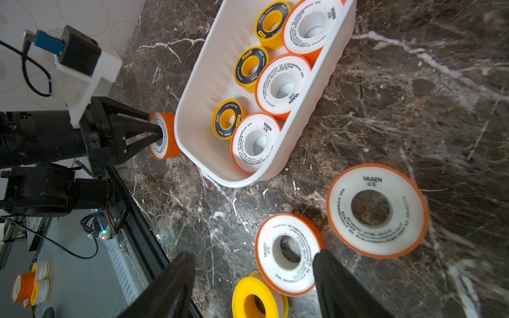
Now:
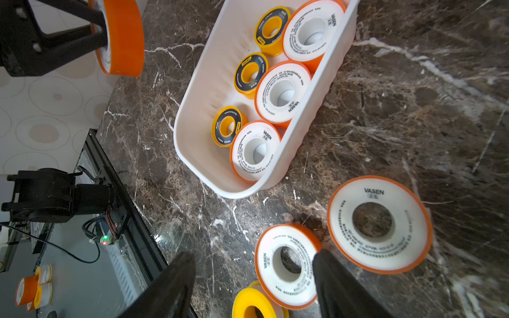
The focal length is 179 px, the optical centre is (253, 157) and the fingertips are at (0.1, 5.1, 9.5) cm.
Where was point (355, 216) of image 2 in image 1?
[354, 204]
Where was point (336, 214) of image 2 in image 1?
[335, 202]
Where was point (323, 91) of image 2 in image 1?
[322, 83]
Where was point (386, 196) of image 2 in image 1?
[384, 184]
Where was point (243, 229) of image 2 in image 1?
[243, 221]
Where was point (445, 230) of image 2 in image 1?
[441, 217]
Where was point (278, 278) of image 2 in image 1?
[277, 266]
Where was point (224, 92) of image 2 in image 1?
[225, 85]
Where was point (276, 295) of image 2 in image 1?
[276, 283]
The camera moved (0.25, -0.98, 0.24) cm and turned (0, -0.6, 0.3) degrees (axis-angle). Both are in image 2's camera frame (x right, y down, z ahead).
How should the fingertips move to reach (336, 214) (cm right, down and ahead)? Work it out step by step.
Same point in image 1: (335, 202)
Lens distortion: small
Corrected for the turn = (335, 202) rotated by (0, 0.6, -0.3) degrees = (338, 202)
Disparity in y = 202 - 214 = -12 px
Pixels from centre = 202 - 157 = 45 px
Depth = (focal length * move down - pixels from centre * move ahead) / disparity = (179 * (-0.98) - 45 * 0.24) / (-12) = (-175.42 - 10.8) / (-12) = -186.22 / (-12) = 15.5 cm
Right of the camera ≈ 7.2 cm
Down from the camera ≈ 4.6 cm
From the fingertips = (right, down, depth) - fingertips = (7.2, 4.6, 15.5) - (0.1, 5.1, 9.5) = (7.1, -0.5, 6.0) cm
Would closing now pinch that exact spot? no
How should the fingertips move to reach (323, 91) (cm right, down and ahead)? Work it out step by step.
Same point in image 1: (322, 83)
Lens distortion: small, but non-square pixels can throw off triangulation
Estimated depth ≈ 17.9 cm
Right of the camera ≈ 7.0 cm
Down from the camera ≈ -6.2 cm
From the fingertips = (right, down, depth) - fingertips = (7.0, -6.2, 17.9) - (0.1, 5.1, 9.5) = (6.9, -11.3, 8.4) cm
Would closing now pinch that exact spot? no
